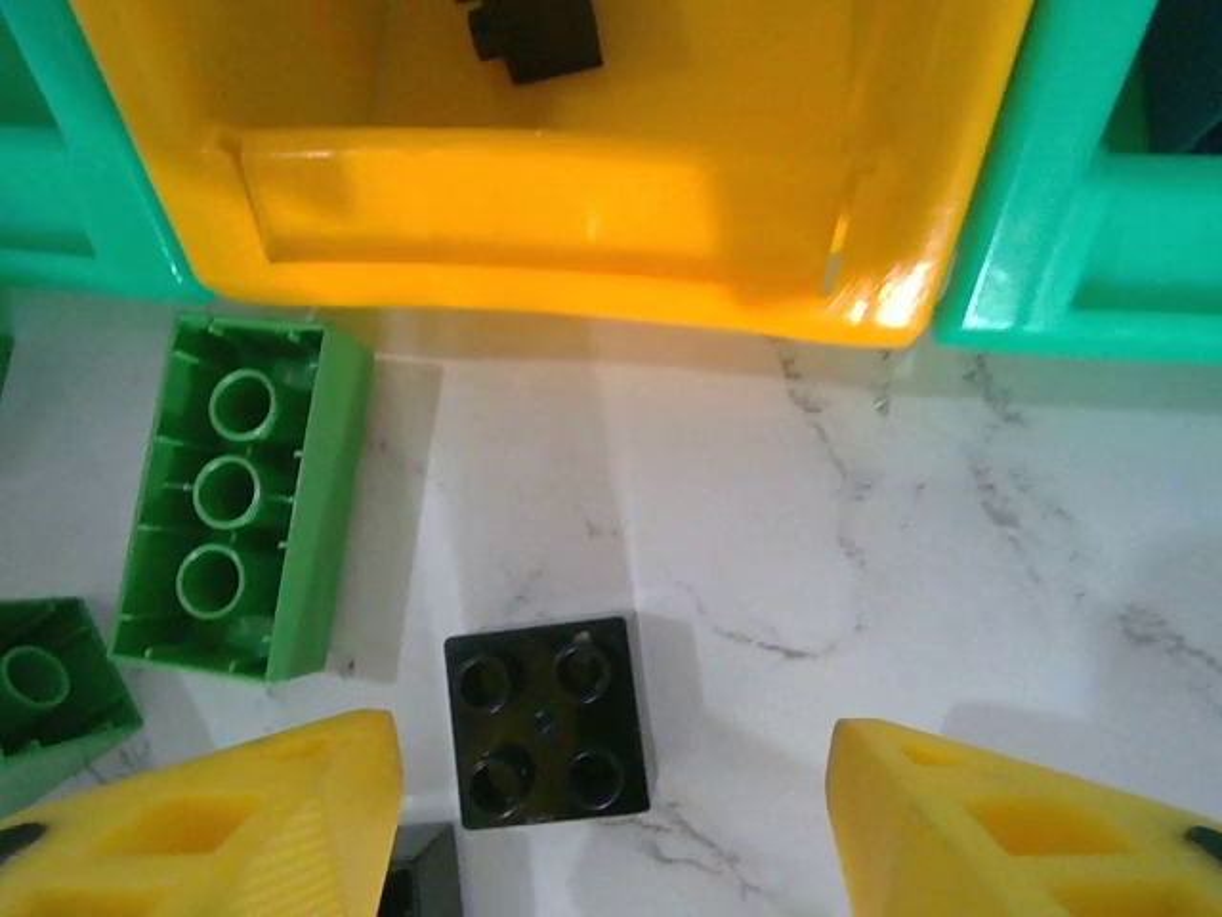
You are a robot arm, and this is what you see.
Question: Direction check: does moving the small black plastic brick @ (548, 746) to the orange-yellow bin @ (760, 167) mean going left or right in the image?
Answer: Right.

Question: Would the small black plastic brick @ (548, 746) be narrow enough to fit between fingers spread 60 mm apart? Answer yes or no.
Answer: Yes.

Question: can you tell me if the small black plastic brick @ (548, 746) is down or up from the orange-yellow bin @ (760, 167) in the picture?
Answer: Down.

